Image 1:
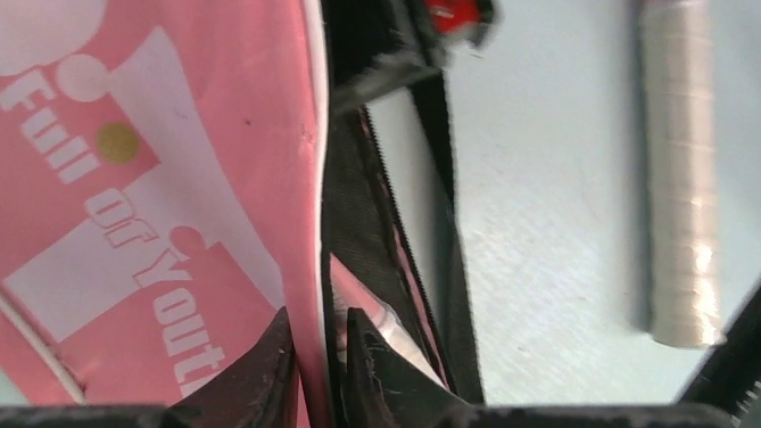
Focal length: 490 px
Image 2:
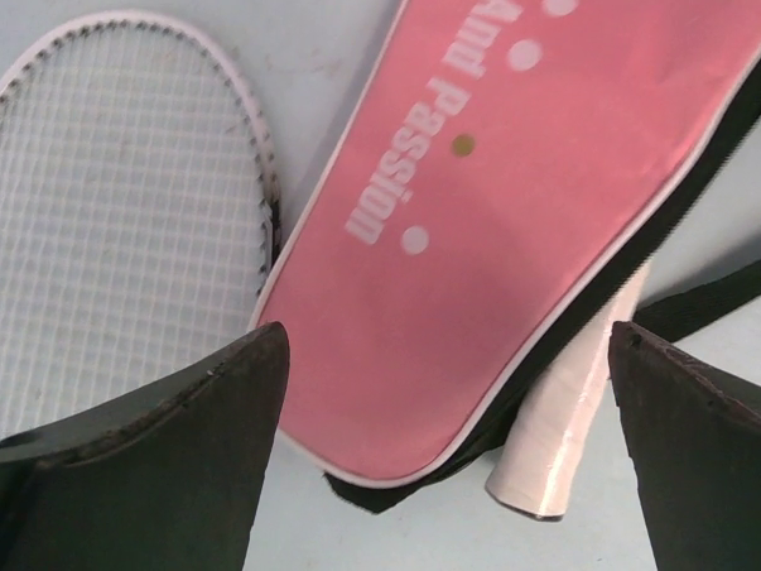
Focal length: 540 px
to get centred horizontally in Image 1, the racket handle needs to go left.
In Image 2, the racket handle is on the right.
